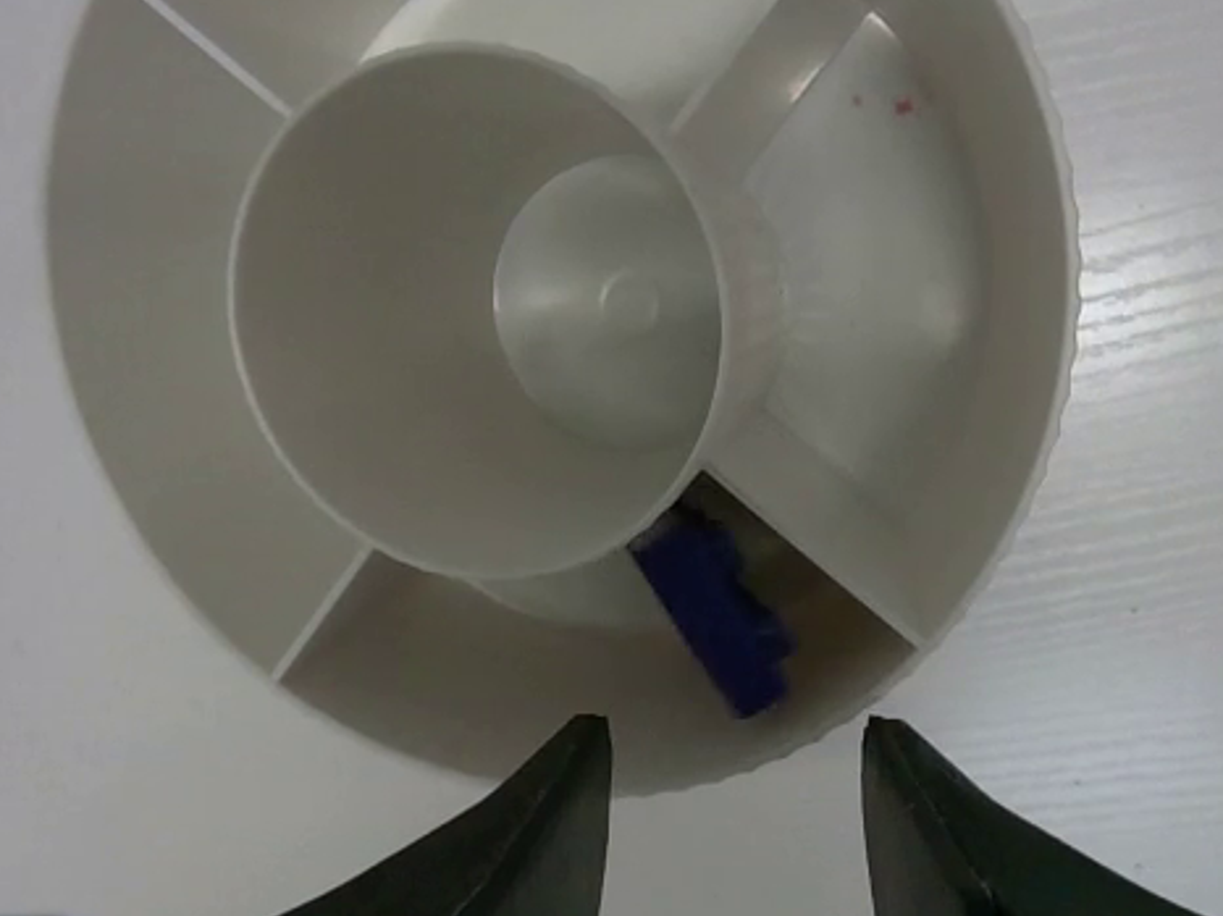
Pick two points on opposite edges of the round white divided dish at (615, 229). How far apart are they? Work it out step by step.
Actual span ≈ 14.8 cm
Edges: (69, 366), (1069, 366)
Apparent span = 1069 - 69 = 1000 px
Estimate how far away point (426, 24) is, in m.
0.20
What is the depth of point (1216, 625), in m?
0.24
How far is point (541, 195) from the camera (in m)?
0.21
